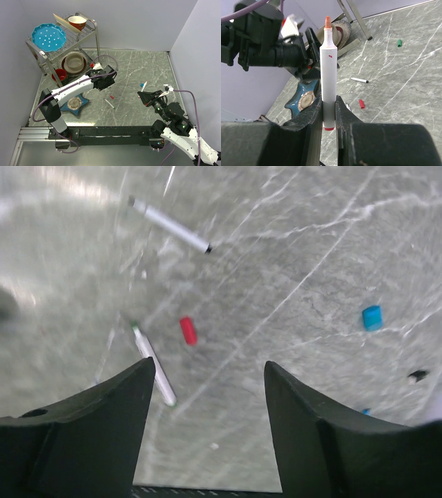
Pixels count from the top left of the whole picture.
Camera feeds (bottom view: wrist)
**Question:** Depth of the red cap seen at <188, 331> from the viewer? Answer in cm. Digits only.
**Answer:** 29.8

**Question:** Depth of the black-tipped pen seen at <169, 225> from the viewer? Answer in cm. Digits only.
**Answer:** 25.8

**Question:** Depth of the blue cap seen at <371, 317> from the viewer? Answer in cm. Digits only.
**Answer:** 37.8

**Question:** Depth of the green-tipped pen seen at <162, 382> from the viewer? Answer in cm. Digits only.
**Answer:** 30.5

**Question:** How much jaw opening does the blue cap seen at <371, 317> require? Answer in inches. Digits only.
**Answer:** 1.0

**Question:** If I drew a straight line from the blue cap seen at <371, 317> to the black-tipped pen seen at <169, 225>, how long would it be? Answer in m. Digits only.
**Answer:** 0.300

